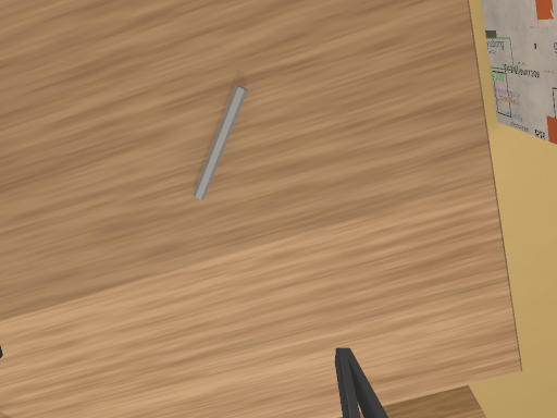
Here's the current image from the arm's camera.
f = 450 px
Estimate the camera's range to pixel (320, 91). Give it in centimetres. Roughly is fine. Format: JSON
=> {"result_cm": 31}
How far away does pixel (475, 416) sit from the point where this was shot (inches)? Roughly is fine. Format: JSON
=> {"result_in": 25}
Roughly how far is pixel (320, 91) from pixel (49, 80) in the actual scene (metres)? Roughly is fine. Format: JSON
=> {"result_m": 0.18}
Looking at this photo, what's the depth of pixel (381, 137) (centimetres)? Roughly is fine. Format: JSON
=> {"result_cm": 32}
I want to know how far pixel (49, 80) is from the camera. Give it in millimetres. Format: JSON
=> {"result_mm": 302}
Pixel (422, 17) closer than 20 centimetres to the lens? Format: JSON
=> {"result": false}
